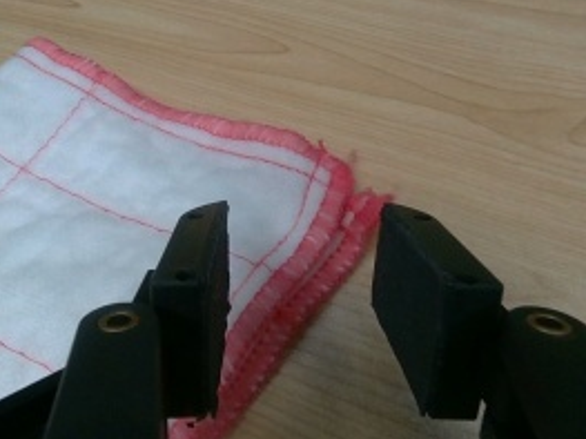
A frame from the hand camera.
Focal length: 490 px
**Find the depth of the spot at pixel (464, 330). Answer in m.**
0.073 metres

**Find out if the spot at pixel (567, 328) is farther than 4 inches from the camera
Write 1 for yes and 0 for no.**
0

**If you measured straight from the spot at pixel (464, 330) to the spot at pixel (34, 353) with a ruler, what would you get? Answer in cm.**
10.4 centimetres

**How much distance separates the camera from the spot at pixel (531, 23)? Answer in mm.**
186 millimetres

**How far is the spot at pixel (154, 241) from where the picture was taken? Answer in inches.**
5.4 inches

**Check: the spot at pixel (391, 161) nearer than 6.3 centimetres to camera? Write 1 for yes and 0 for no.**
0

